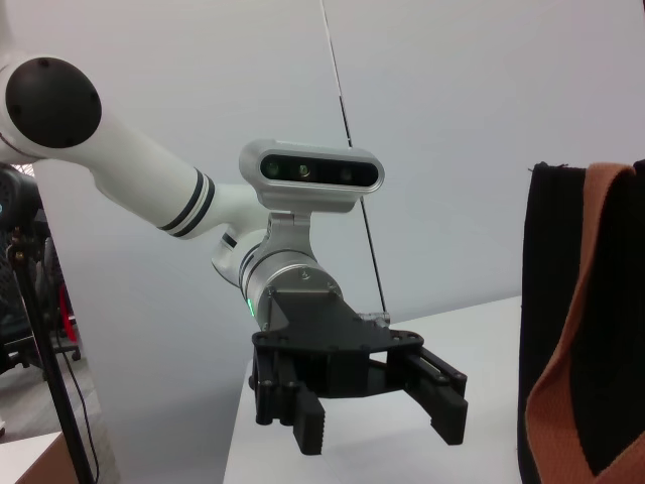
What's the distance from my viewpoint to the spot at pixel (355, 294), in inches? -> Around 32.7 inches.
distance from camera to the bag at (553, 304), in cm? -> Around 32.5 centimetres.
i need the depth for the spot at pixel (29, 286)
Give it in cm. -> Around 153.0 centimetres.
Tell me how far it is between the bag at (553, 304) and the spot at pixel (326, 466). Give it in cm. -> Around 27.0 centimetres.
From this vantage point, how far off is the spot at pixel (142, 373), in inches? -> Around 32.7 inches.
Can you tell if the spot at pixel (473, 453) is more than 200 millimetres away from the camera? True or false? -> True.
